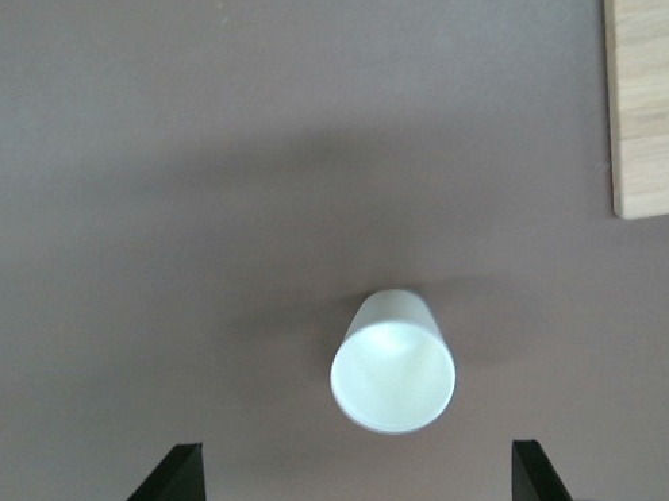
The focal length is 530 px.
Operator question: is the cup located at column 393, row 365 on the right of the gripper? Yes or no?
yes

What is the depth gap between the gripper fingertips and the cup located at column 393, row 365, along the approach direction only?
0.212 m

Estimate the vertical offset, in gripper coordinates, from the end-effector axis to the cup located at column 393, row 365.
down: 0.041 m

